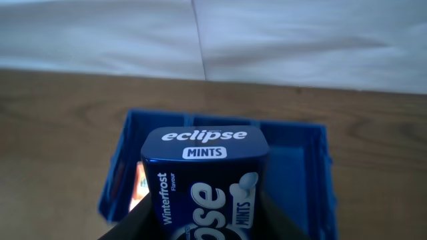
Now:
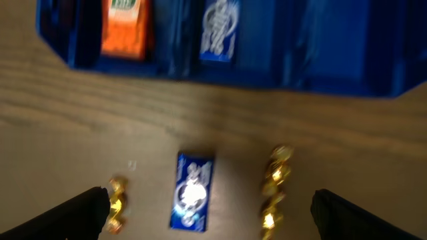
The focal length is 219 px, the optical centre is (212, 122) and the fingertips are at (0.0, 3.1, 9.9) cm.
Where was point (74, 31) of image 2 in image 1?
[115, 201]
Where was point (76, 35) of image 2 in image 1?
[116, 202]
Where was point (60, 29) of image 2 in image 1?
[108, 202]
